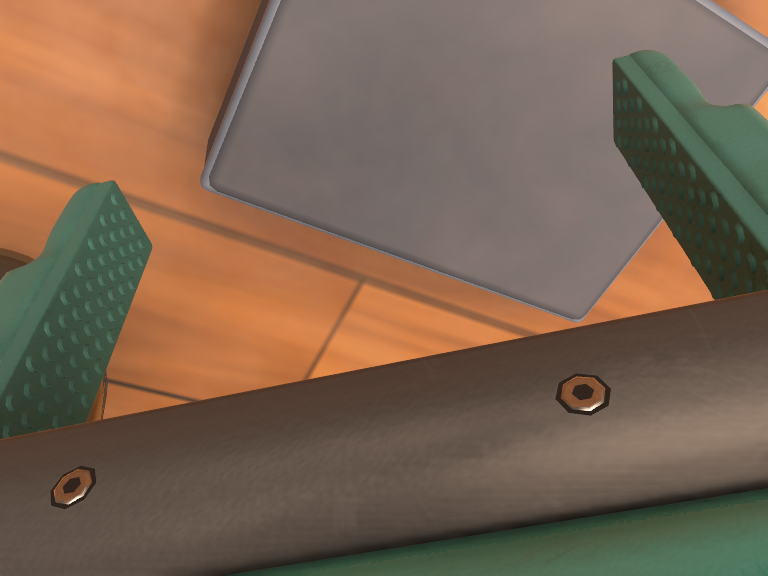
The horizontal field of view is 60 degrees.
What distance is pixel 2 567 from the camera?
0.06 meters

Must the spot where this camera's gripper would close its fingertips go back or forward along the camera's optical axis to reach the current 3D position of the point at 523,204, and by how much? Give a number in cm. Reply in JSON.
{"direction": "forward", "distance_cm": 8.1}

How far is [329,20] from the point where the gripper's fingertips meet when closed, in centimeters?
5.9

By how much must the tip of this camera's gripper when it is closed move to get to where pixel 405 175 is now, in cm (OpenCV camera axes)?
(1.2, -0.8, 6.7)

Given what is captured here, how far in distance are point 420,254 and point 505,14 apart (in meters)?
0.08

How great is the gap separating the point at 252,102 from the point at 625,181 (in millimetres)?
130

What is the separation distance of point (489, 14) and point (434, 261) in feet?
0.28

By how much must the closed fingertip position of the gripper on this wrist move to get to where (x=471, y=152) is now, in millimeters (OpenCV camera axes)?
(33, -15, 66)

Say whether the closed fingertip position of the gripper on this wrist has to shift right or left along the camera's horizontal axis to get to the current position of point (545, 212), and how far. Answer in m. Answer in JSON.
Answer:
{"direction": "right", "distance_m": 0.062}

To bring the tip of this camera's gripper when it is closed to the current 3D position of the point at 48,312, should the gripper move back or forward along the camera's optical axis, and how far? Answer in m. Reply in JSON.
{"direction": "back", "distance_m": 0.033}

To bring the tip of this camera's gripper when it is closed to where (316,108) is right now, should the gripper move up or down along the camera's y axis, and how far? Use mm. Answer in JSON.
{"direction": "up", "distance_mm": 25}

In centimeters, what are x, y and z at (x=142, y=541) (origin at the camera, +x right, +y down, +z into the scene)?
(-2.2, 2.3, 5.9)

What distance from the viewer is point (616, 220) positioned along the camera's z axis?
0.790ft

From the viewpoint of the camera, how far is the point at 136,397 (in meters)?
0.30

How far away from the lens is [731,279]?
9.7 cm

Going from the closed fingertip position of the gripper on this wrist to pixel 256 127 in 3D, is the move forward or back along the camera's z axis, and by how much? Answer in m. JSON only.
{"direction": "forward", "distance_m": 0.050}

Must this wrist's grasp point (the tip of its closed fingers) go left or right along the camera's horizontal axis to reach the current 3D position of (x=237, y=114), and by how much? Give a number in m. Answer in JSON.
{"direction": "left", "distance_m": 0.039}

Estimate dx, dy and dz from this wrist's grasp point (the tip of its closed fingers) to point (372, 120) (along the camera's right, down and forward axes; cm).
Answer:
(0.1, -2.3, 5.5)

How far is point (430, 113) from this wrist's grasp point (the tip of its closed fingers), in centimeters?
6.5

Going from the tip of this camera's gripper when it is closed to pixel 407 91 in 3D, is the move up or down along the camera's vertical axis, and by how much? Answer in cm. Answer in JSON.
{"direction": "up", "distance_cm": 3.1}
